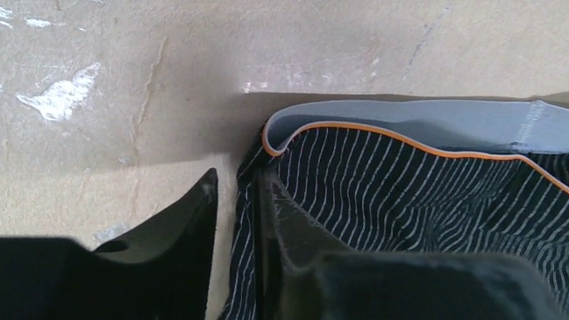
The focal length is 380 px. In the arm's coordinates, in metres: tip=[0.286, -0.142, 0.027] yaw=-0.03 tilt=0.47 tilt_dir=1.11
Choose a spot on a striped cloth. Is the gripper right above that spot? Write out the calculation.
Striped cloth: at (398, 195)
Going straight down, the gripper lands at: (236, 155)
Gap right in the picture ≈ 0.078 m
Gap up in the picture ≈ -0.027 m
Picture right, in the arm's axes = (cos(yaw), sin(yaw)) = (cos(-0.03), sin(-0.03)) = (1.000, -0.030)
Picture up, in the arm's axes = (-sin(yaw), cos(yaw)) = (0.030, 1.000)
Move = gap right × picture right + gap up × picture up = 0.078 × (1.000, -0.030) + (-0.027) × (0.030, 1.000) = (0.077, -0.029) m
Goal = tip + move = (0.286, -0.142) + (0.077, -0.029) = (0.363, -0.171) m
Length of the move = √(0.077² + (-0.029)²) = 0.082 m
Lined up (within 0.02 m)? 0.082 ≥ 0.02, so no
